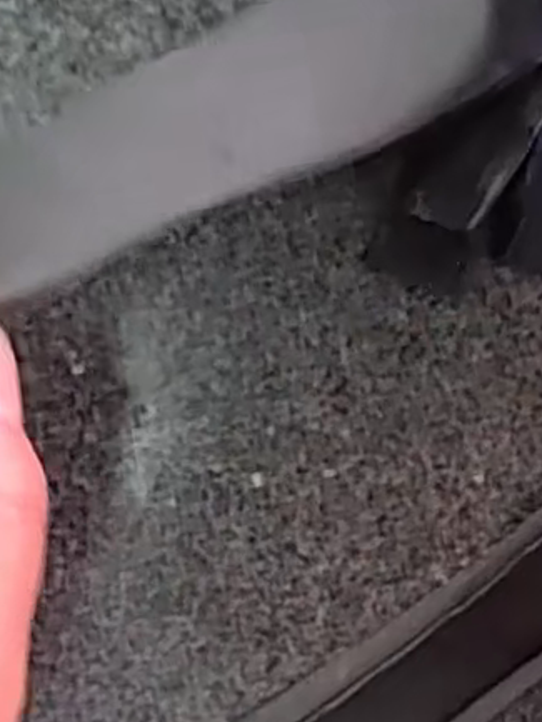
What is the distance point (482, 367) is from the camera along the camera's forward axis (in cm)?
25.5

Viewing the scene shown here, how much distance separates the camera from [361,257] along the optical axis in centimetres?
25.2

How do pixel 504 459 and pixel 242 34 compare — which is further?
pixel 504 459

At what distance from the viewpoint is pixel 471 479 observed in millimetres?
257

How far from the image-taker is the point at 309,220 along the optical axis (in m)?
0.252

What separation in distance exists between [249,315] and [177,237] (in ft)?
0.077

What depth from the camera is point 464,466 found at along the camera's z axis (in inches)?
10.10

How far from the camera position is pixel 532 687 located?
26.0 cm

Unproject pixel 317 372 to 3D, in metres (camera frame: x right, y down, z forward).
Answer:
(0.011, 0.003, 0.255)

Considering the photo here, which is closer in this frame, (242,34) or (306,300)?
(242,34)

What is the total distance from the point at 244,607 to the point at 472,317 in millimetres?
85

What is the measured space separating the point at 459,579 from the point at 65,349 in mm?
104

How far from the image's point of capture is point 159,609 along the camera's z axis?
0.257 m

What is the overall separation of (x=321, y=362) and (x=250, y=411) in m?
0.019

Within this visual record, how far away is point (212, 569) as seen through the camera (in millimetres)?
257

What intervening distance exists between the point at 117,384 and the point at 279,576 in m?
0.057

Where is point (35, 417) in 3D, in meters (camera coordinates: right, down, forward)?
(-0.052, 0.013, 0.253)

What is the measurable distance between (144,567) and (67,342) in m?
0.054

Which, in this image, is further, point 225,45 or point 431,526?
point 431,526

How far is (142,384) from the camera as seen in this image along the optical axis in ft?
0.835

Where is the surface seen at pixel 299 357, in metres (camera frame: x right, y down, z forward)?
(0.007, -0.001, 0.254)
